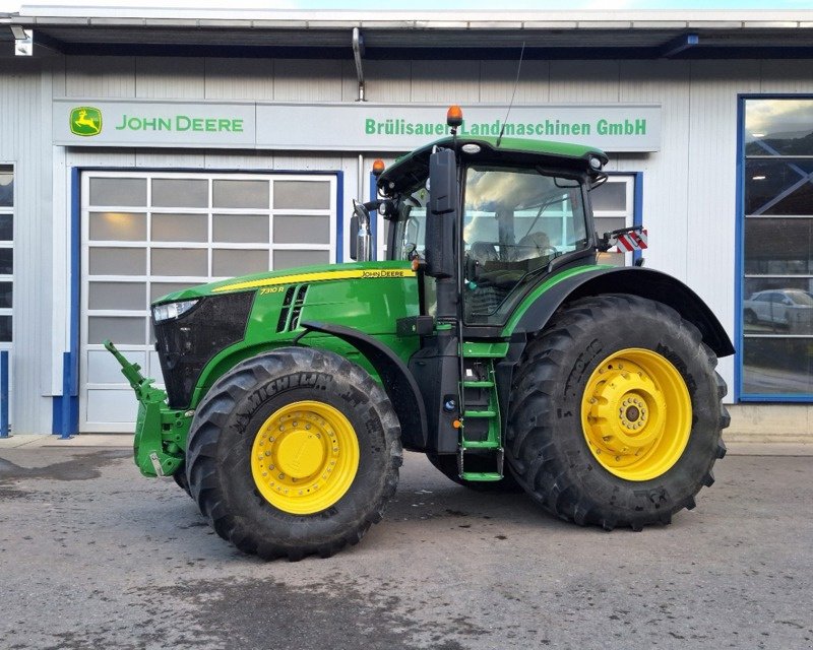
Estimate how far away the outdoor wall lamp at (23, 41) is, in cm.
924.2
